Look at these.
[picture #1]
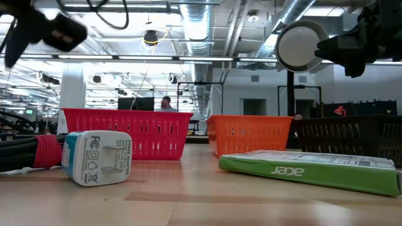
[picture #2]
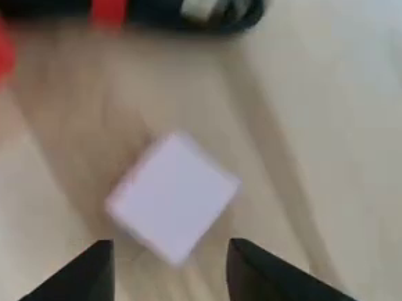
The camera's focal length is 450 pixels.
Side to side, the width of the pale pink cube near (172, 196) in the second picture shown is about 4.2cm.
